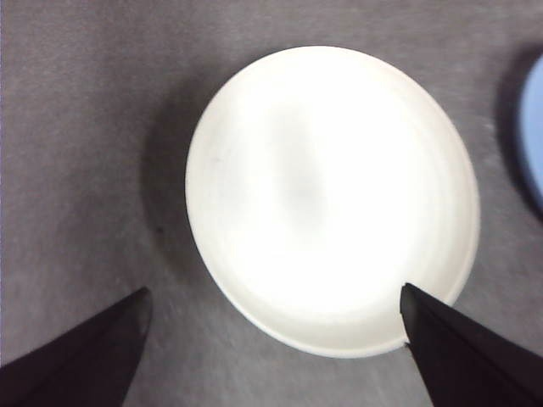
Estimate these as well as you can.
With respect to the fingers, the white plate at [331, 199] is located on the right.
The along-axis distance from the fingertips to the white plate at [331, 199] works out to 15.3 centimetres.
